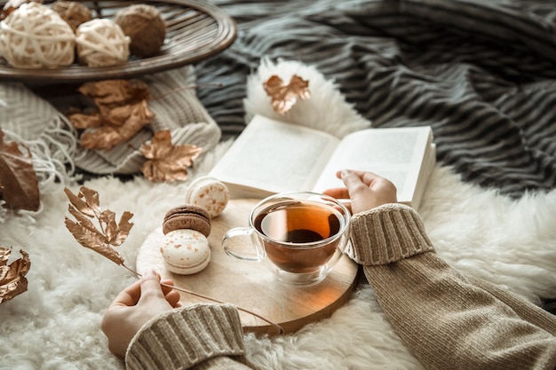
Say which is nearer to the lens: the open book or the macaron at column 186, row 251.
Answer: The macaron.
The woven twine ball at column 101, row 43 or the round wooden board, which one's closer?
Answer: The round wooden board.
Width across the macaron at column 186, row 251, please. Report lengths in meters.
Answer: 0.046 m.
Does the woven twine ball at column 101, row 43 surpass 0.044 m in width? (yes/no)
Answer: Yes.
